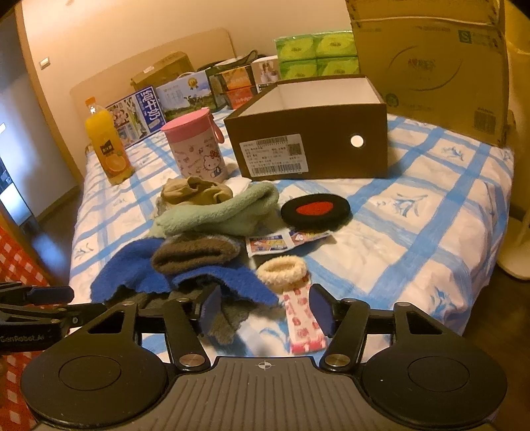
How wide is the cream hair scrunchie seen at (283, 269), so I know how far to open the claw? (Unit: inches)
2 inches.
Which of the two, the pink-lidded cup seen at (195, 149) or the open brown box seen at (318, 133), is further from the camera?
The pink-lidded cup.
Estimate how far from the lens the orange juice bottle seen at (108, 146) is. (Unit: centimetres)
56 centimetres.
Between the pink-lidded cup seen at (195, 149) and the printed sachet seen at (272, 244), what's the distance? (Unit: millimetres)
222 millimetres.
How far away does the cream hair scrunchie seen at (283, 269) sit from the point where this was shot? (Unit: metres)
0.26 metres.
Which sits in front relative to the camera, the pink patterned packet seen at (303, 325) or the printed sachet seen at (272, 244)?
The pink patterned packet.
